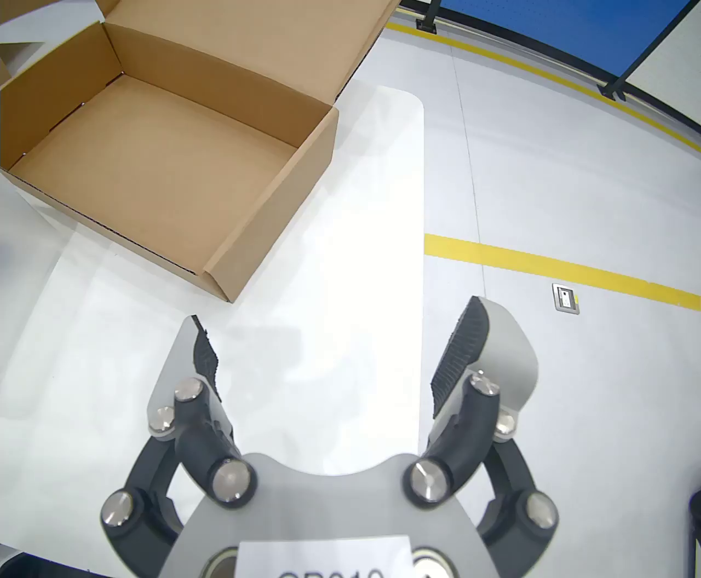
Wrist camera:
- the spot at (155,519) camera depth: 0.065 metres
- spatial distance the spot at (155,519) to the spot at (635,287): 1.628 metres
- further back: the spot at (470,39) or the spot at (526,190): the spot at (470,39)
